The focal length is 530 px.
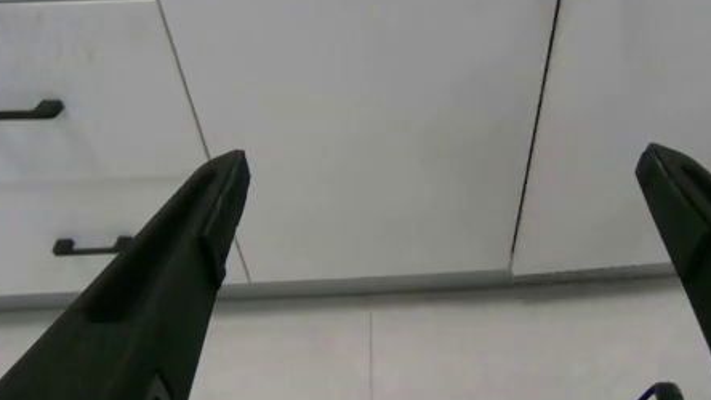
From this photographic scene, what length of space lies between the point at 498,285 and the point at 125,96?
0.623m

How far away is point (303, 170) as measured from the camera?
65.9 centimetres

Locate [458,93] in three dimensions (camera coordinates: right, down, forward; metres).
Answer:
(0.117, -0.119, 0.584)

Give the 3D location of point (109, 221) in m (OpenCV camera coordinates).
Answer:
(-0.320, 0.029, 0.729)

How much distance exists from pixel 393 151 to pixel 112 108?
317mm

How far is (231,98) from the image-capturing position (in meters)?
0.597

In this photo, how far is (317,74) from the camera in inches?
22.55

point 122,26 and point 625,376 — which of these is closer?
point 122,26

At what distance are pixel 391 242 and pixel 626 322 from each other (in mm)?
419

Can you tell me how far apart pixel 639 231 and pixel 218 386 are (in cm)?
65.6

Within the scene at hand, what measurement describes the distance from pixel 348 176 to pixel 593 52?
31.7cm

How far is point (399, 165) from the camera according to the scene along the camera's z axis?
2.133 feet

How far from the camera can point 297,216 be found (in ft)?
2.331

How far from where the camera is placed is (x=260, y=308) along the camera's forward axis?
35.11 inches

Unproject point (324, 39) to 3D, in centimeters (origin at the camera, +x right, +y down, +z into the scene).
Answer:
(-3.0, -16.5, 54.7)

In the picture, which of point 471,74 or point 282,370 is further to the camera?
point 282,370

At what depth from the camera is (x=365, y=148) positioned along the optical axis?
24.98 inches

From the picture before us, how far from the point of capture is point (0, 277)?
2.682 ft

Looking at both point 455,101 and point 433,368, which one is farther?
point 433,368

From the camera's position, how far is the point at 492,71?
1.854 feet

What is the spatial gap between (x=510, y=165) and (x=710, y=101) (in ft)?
0.788
